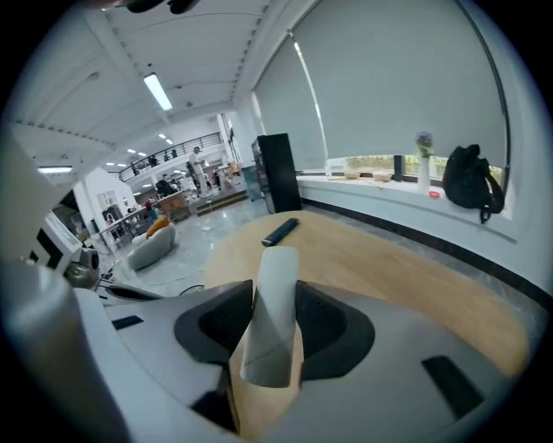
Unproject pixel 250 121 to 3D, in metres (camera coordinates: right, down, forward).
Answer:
(-0.620, -2.370, 2.635)

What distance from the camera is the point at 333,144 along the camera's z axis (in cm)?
133.4

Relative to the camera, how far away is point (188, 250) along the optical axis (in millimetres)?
1515

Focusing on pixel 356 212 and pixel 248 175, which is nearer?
pixel 356 212

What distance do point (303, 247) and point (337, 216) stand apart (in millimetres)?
1210

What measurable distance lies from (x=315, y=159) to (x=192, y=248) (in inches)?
81.43

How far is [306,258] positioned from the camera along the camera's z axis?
33.7 cm

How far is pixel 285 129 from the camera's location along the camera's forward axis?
1.986 meters

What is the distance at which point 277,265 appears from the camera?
0.102 metres

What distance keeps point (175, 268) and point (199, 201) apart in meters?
3.190

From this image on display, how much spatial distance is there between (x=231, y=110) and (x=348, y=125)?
3606 millimetres

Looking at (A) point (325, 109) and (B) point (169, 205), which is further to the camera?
(B) point (169, 205)

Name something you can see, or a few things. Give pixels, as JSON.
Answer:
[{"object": "window sill", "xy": [451, 208]}]

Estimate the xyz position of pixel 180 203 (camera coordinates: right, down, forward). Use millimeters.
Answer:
(-2626, -484, 3111)

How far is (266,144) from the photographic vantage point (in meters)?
1.378

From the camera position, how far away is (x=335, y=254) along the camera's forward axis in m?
0.322

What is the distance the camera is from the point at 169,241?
156.5cm

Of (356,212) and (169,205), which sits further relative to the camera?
(169,205)
